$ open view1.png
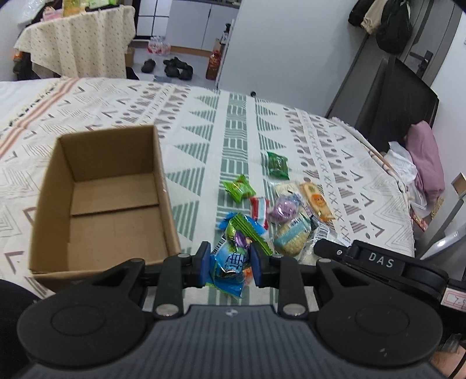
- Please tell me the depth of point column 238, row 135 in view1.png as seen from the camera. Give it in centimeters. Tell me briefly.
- Roughly 47.9 centimetres.
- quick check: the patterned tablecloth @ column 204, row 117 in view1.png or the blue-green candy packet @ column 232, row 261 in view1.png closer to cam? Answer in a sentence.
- That's the blue-green candy packet.
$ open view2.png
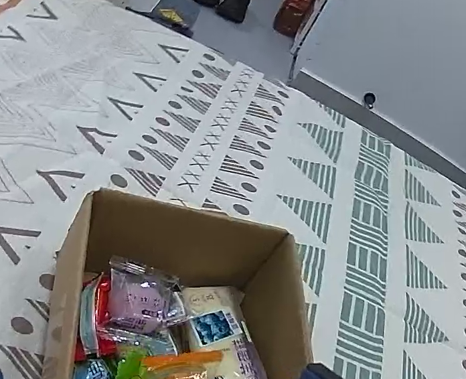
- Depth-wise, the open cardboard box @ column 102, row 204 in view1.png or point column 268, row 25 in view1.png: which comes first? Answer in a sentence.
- The open cardboard box @ column 102, row 204 in view1.png is closer to the camera.
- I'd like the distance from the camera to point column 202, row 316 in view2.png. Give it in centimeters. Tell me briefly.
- 34.9 centimetres or so.
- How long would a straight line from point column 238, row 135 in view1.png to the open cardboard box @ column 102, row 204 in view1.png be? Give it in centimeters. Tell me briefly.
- Close to 32.5 centimetres.
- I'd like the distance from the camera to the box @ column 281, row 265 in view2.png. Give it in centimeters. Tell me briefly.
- Somewhere near 35.0 centimetres.
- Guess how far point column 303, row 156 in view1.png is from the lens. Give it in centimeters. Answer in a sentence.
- It's about 47.9 centimetres away.
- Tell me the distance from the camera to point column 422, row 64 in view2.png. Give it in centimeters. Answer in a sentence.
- I'd estimate 155.5 centimetres.
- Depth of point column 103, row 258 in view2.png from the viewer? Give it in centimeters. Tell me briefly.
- Looks like 35.1 centimetres.
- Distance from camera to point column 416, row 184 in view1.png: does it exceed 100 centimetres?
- no
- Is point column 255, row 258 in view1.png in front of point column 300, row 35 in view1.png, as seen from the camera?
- yes
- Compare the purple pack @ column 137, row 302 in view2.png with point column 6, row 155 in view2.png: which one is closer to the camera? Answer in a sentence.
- The purple pack @ column 137, row 302 in view2.png is nearer the lens.
